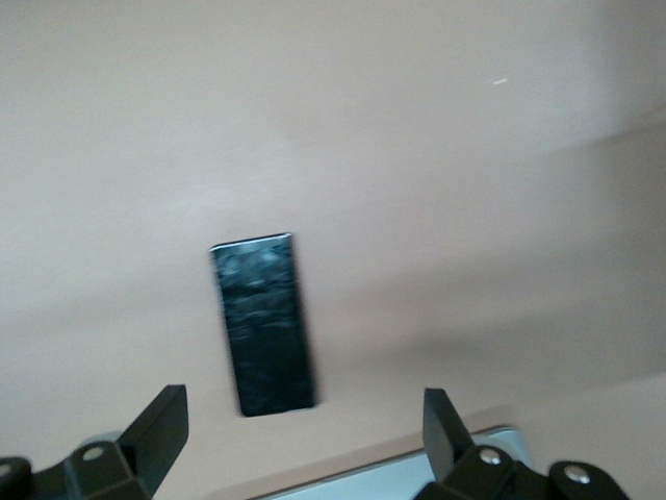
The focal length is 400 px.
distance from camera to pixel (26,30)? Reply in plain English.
Looks like 0.358 m.

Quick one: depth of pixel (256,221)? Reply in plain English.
That's 0.360 m.

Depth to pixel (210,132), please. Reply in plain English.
Somewhere near 0.357 m.

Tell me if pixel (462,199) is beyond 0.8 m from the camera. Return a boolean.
False

